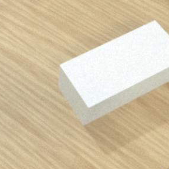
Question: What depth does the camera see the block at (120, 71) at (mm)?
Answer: 239 millimetres or so.

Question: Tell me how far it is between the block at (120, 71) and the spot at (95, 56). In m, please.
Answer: 0.02 metres

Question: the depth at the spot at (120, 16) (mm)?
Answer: Around 310 millimetres.

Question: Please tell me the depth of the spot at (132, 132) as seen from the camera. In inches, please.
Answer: The depth is 10 inches.

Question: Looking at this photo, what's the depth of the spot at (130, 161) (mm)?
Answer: The camera is 241 millimetres from the spot at (130, 161).

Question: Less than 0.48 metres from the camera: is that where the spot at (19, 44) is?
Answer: Yes.

